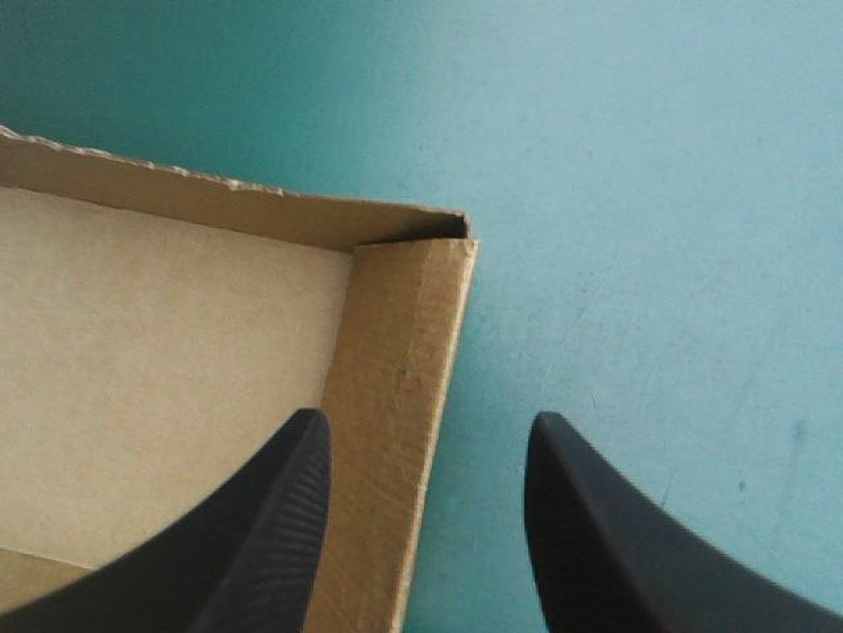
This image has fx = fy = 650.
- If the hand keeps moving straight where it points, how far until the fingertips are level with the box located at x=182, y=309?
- 19.1 cm.
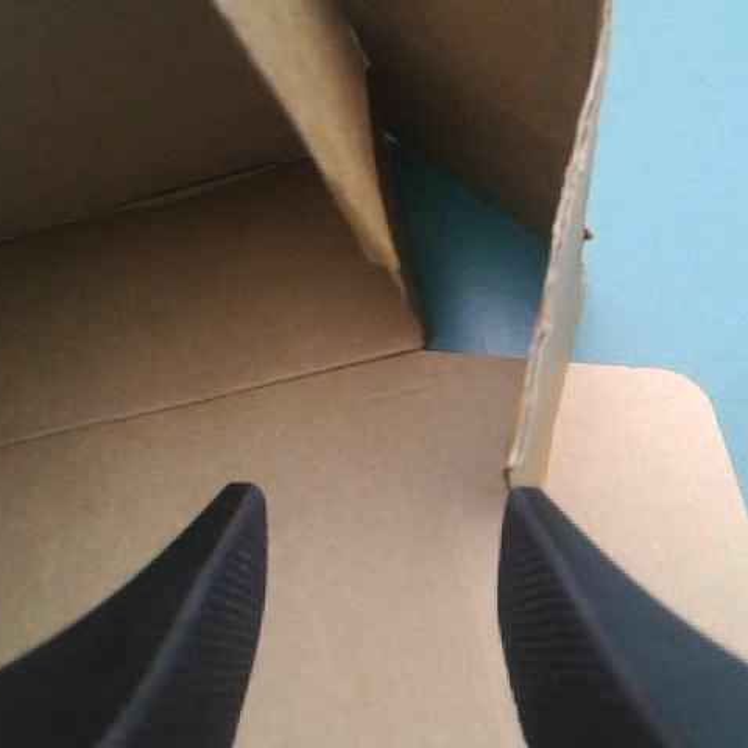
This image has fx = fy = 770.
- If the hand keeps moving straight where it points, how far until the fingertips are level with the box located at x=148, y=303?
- 21.0 cm.
